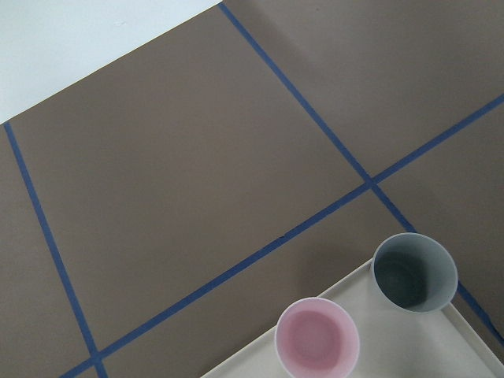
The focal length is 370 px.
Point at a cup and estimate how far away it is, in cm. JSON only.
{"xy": [413, 271], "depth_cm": 41.4}
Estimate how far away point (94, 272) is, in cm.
47.1
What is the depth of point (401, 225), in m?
0.446
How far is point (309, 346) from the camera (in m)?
0.407
